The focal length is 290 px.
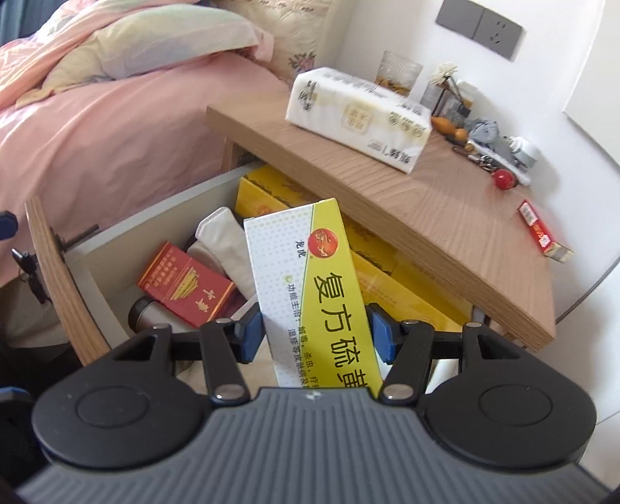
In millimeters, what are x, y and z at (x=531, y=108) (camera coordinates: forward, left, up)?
(393, -417, 253)

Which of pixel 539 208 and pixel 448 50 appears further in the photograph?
pixel 448 50

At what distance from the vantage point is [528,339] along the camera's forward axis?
17.3cm

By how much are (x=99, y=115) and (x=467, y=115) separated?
1.889 ft

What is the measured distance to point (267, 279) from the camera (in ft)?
0.411

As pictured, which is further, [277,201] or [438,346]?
[277,201]

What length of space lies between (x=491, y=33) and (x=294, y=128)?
469 millimetres

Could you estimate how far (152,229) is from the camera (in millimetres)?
238

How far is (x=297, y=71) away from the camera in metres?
0.531

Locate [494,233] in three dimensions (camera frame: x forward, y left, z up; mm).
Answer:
(236, -171, 7)

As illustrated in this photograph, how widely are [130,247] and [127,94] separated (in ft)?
0.754

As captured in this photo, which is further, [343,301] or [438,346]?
[343,301]

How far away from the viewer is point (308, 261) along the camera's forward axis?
0.415ft

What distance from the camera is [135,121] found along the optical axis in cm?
29.8

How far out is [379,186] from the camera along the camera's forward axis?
228 millimetres

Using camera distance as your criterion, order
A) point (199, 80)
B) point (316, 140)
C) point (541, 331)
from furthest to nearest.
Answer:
1. point (199, 80)
2. point (316, 140)
3. point (541, 331)

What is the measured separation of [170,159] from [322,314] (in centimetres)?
35.5

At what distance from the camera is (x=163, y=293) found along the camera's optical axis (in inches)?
9.15

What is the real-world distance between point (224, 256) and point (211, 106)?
0.156 meters

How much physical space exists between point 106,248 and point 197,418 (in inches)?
8.68

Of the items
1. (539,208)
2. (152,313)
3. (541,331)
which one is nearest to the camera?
(541,331)

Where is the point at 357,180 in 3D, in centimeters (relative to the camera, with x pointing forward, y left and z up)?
(22.4, -3.4, 4.7)

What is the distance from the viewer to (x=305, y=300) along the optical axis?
4.82 inches
